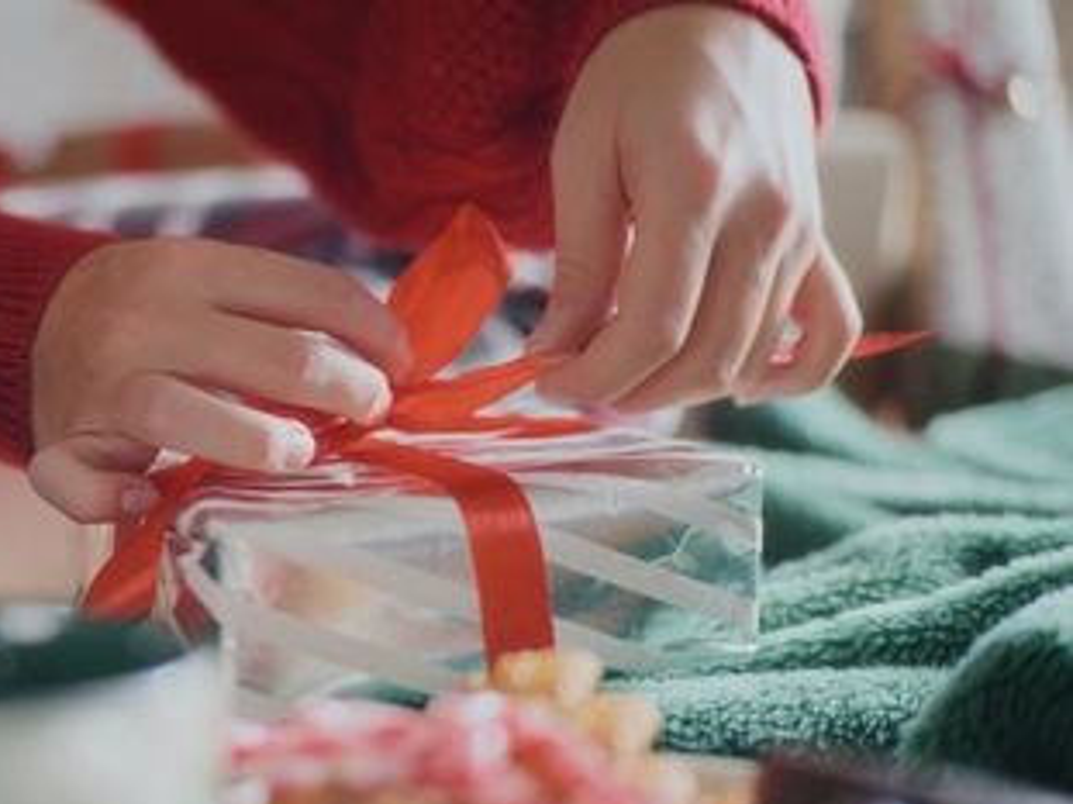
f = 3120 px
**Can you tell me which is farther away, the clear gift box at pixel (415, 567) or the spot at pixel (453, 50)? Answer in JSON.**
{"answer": "spot at pixel (453, 50)"}

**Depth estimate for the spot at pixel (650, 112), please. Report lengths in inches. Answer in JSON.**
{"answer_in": 33.6}

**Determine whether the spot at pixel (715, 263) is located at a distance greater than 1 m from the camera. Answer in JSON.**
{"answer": false}

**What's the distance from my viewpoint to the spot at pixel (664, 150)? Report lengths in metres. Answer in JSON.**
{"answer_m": 0.833}

